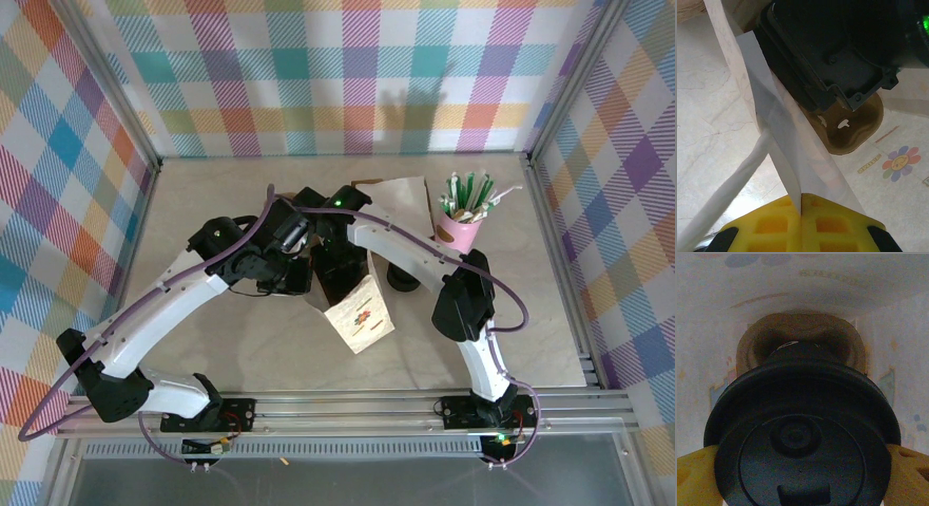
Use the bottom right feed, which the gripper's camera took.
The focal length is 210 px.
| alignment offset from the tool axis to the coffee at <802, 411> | Left 0.0 inches, up 1.3 inches. |
